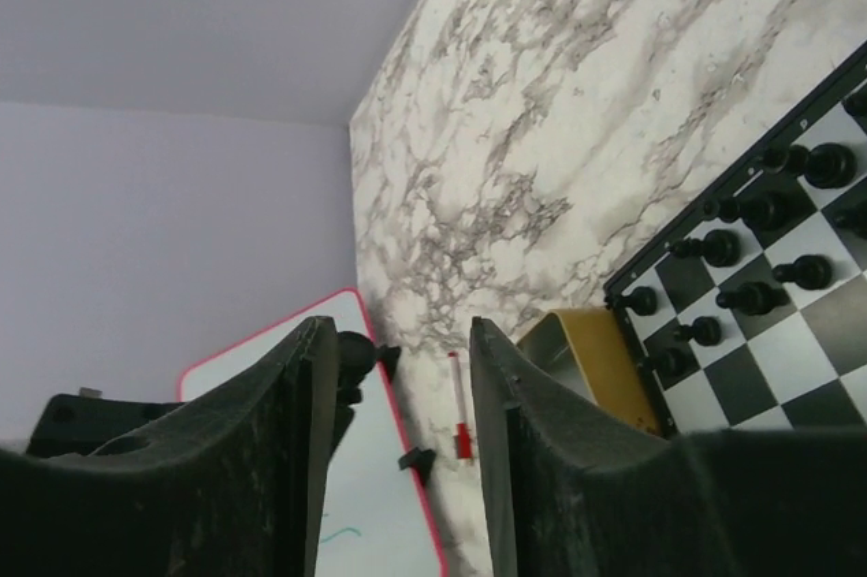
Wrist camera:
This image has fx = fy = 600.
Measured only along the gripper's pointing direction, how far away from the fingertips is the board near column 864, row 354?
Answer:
3.8 centimeters
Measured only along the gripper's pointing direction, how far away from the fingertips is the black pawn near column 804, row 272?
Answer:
7.3 centimeters
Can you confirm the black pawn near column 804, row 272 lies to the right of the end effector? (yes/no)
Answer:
Yes
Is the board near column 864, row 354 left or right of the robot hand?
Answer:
Right
